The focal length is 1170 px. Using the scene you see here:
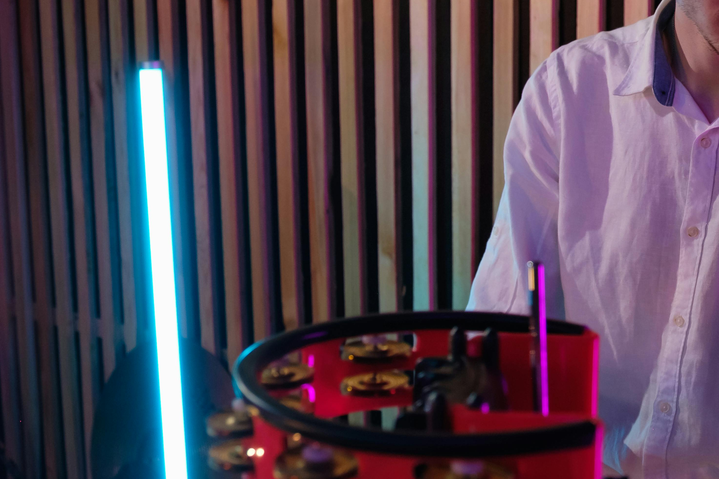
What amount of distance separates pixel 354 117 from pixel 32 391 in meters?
1.66

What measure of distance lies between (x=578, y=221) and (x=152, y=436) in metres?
1.68

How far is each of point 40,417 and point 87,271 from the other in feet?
2.04

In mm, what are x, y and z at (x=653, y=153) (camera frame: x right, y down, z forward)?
(409, -120, 1609)

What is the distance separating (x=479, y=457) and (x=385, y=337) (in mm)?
221

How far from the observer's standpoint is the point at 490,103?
2.41m

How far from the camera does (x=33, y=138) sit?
3522 millimetres

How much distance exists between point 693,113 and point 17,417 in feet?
9.19

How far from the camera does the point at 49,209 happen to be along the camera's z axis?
3.53 metres

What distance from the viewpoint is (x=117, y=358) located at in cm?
335

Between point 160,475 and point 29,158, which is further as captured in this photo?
point 29,158

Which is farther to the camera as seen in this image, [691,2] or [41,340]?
[41,340]

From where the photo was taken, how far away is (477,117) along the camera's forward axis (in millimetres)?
2374

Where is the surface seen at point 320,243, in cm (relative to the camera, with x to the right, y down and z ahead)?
(-9, 1, 273)

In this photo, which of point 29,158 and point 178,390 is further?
point 29,158

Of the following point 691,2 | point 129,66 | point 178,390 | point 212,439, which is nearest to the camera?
point 212,439

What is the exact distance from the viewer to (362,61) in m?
2.60

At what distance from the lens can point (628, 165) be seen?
163cm

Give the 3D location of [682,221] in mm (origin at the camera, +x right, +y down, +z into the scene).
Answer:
(443, -25, 1586)

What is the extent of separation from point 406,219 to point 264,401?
6.29 ft

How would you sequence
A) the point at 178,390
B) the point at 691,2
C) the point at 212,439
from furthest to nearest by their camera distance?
the point at 178,390 → the point at 691,2 → the point at 212,439

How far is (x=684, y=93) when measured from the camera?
63.0 inches

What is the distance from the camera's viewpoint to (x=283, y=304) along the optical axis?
285cm
